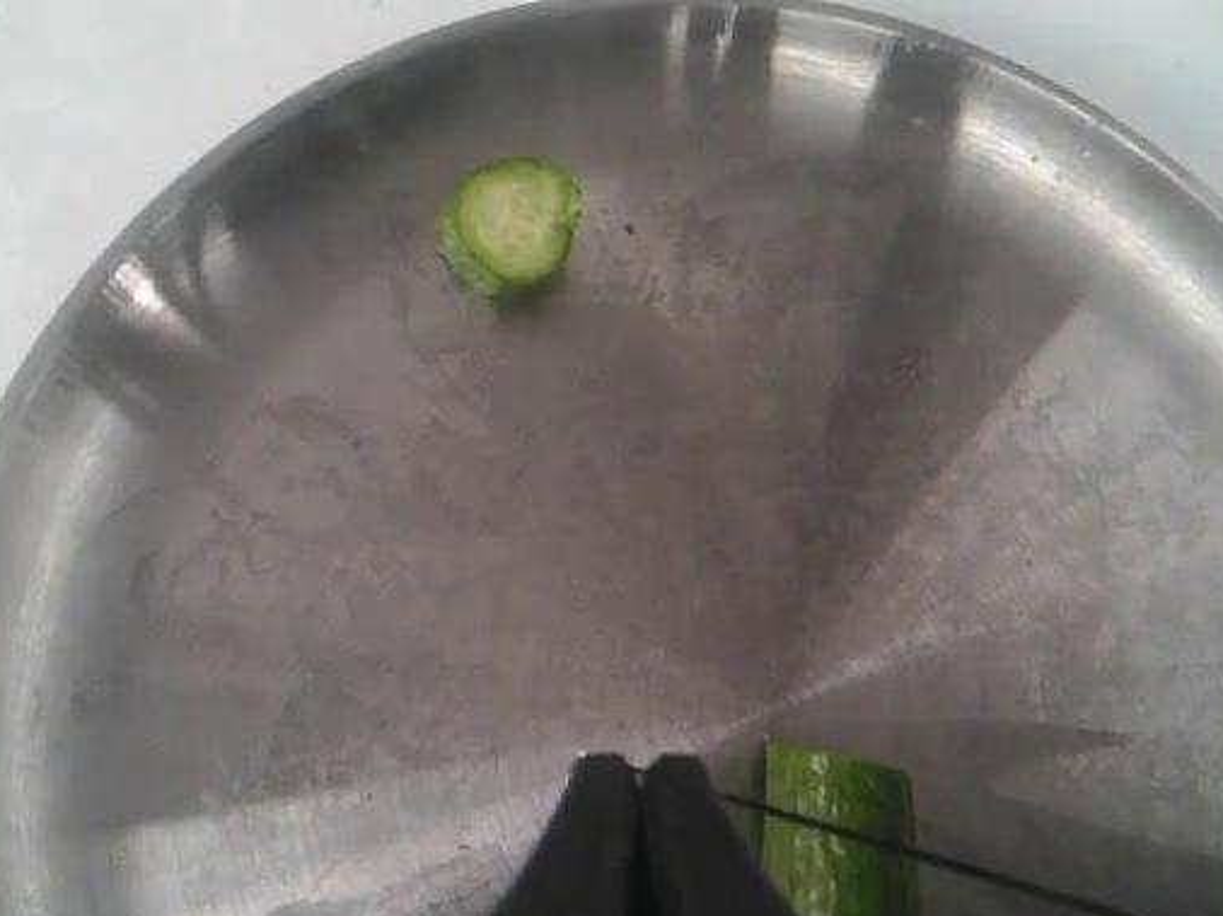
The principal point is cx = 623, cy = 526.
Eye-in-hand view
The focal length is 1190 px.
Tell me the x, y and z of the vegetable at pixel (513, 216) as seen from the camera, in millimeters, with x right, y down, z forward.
-19, -53, 205
